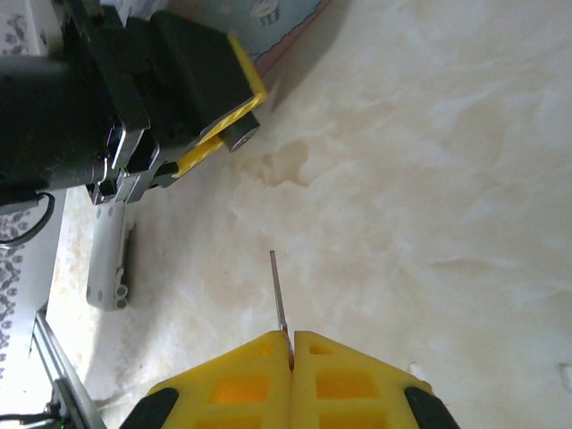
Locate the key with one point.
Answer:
(277,290)

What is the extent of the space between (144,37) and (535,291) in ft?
0.607

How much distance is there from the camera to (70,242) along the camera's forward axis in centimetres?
52.9

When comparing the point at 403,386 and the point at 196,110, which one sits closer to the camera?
the point at 403,386

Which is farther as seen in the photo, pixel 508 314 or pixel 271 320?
pixel 271 320

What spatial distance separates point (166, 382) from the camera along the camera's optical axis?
0.215ft

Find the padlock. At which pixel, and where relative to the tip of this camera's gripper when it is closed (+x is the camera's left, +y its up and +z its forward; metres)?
(239,135), offset (0.029, 0.082, 0.111)

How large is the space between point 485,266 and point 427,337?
3.6 cm

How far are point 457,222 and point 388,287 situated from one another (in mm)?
40

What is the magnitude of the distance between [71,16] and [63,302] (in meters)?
0.504

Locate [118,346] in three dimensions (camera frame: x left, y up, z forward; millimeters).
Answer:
(174, -136, 357)

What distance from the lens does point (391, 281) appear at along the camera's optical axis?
152 mm

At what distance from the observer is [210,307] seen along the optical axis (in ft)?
0.810

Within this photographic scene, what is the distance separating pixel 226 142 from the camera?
0.214 m

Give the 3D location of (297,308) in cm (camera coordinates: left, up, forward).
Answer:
(-0.5, -5.1, 18.9)

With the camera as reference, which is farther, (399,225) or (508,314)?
(399,225)

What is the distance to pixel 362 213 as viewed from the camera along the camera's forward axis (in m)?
0.167

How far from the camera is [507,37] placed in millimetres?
130

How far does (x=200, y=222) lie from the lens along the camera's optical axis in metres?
0.268
